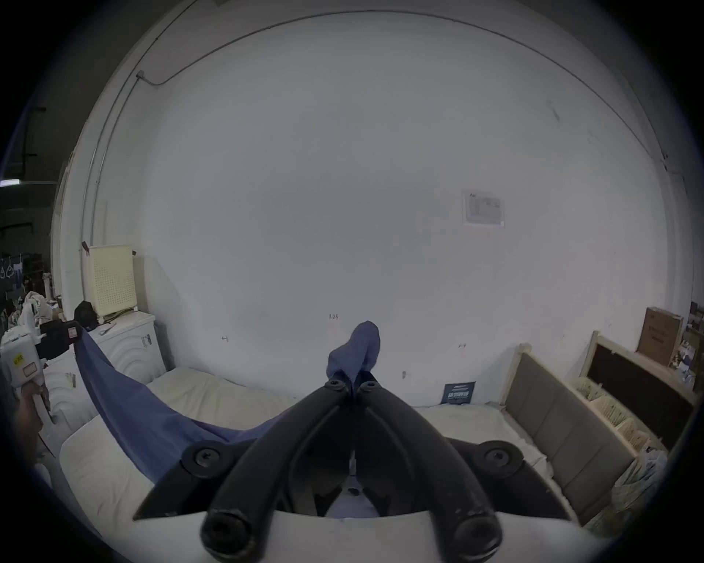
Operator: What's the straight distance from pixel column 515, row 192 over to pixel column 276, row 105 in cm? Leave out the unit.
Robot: 129
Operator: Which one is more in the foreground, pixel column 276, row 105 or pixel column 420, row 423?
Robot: pixel column 420, row 423
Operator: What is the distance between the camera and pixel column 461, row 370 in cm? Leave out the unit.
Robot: 88
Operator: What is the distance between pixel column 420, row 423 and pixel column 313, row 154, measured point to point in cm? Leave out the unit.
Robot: 101
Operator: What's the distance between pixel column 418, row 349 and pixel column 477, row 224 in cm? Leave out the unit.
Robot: 62
